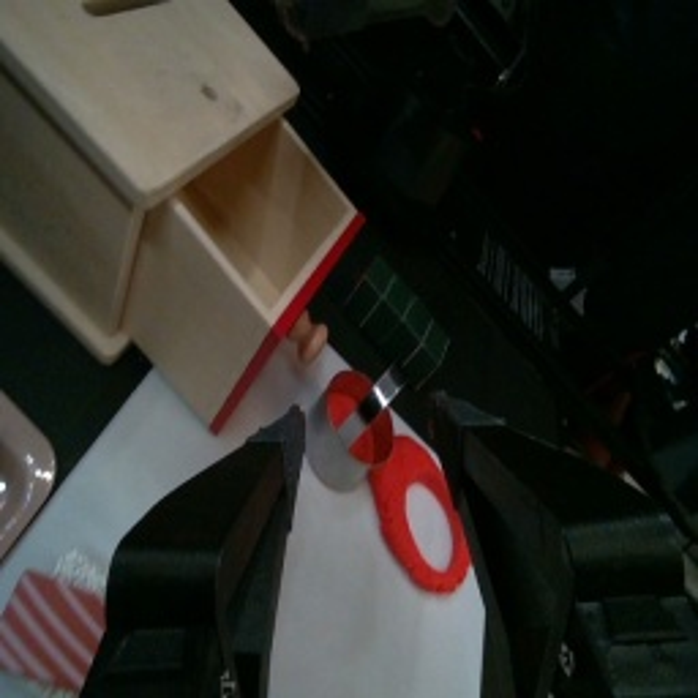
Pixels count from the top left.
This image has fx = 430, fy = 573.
<question>Is point (639, 549) located more distant from the camera compared to point (249, 655)? True or false?</question>
<answer>false</answer>
